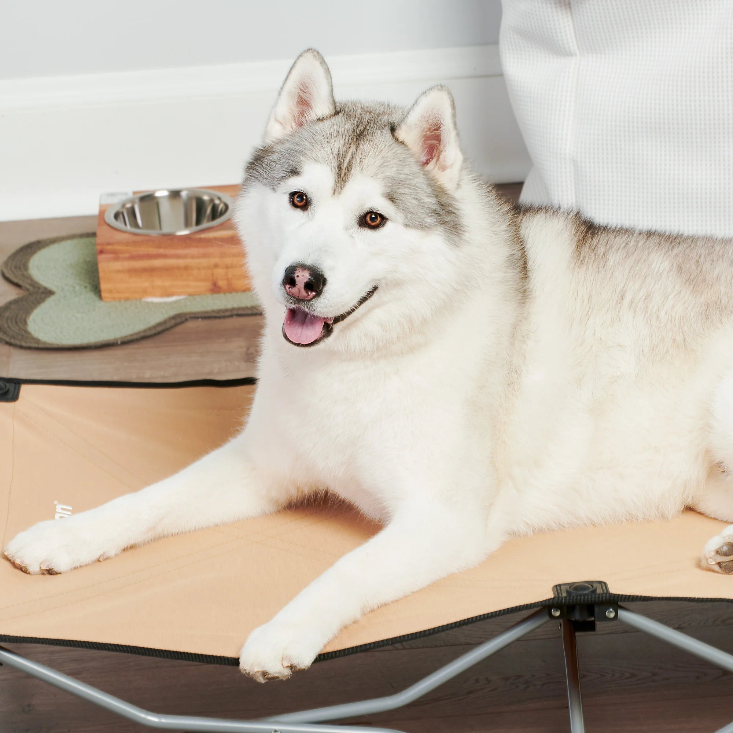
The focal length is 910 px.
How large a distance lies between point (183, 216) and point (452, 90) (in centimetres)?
140

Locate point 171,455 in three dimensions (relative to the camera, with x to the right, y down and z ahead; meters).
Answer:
(-0.44, 0.20, 2.06)

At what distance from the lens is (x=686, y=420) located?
1.72 metres

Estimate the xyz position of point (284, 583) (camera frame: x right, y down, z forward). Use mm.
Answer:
(-140, 372, 1562)

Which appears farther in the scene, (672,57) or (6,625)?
(672,57)

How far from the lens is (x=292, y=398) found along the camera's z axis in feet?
5.45

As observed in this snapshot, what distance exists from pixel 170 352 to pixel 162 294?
0.45 m

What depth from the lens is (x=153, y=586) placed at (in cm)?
155

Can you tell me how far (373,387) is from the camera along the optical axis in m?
1.59

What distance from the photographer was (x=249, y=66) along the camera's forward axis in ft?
13.2

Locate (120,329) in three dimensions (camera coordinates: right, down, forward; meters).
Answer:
(-0.86, -0.13, 3.18)

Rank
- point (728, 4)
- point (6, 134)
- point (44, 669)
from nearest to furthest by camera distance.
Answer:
point (44, 669), point (728, 4), point (6, 134)

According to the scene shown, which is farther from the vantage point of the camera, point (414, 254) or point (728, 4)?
point (728, 4)

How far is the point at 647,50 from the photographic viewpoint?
275cm

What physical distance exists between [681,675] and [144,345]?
201 centimetres

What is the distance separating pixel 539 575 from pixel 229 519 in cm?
62

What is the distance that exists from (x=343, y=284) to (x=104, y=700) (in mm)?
721

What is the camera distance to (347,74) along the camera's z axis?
405cm

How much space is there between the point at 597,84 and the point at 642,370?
4.70 ft

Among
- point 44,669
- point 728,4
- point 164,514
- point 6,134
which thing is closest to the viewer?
point 44,669

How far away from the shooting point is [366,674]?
1831 mm

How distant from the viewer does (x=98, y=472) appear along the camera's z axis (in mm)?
1936

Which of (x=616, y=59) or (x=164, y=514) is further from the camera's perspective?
(x=616, y=59)
